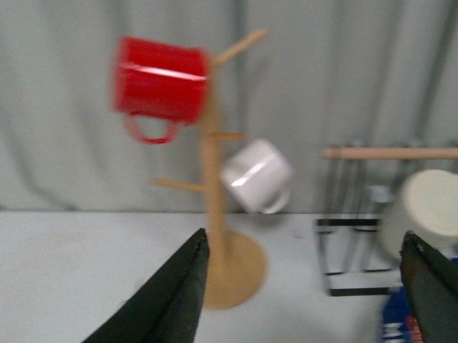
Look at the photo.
Width-wise, the cup near (257, 175) comes in at 0.07 m.
The cup near (257, 175) sits 0.40 m from the camera.
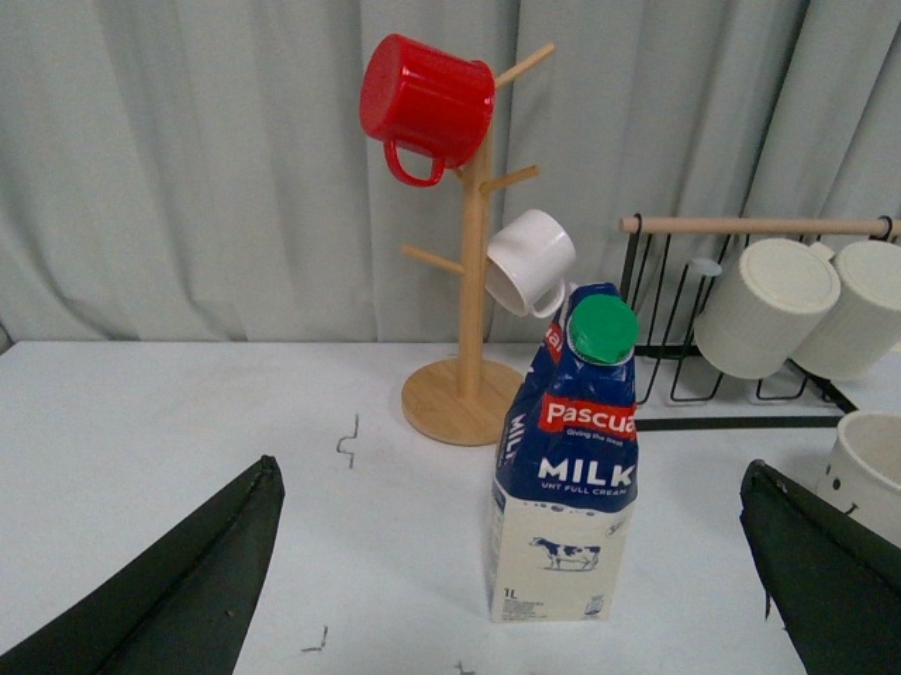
The cup near (427, 99) sits 0.35 m from the camera.
